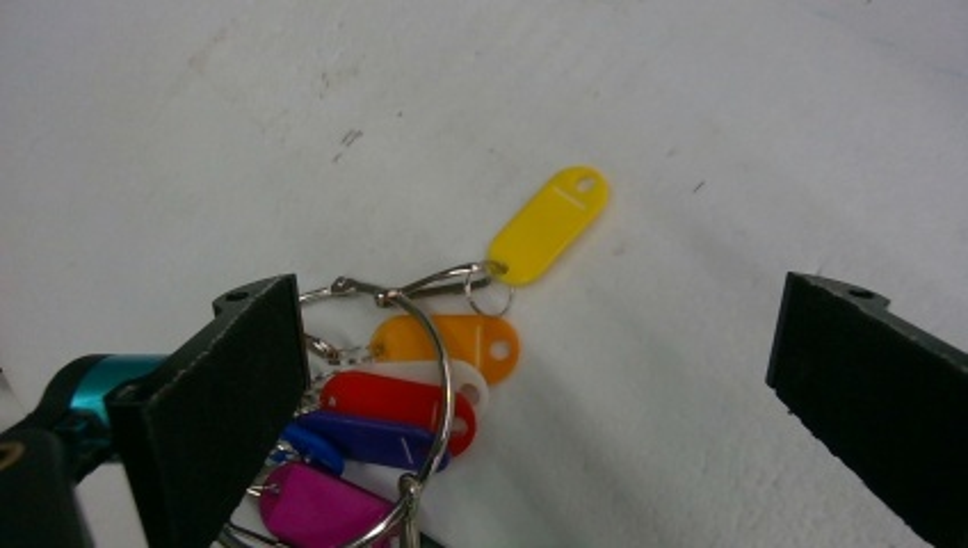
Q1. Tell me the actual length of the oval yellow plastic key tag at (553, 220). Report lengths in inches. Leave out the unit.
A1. 2

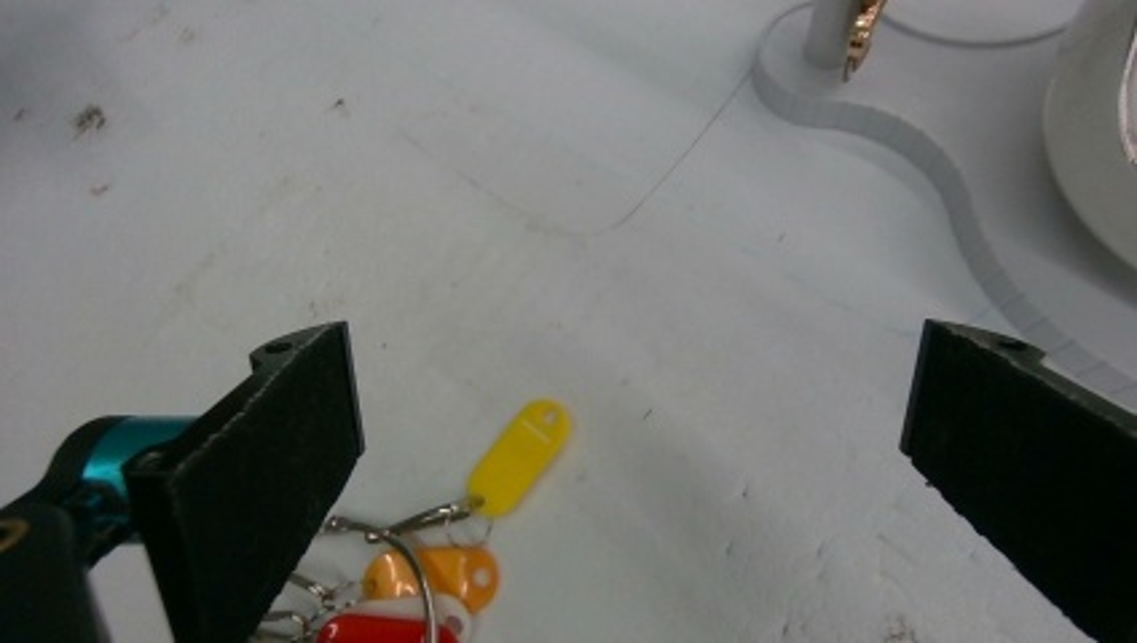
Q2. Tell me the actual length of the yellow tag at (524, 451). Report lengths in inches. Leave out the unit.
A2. 2

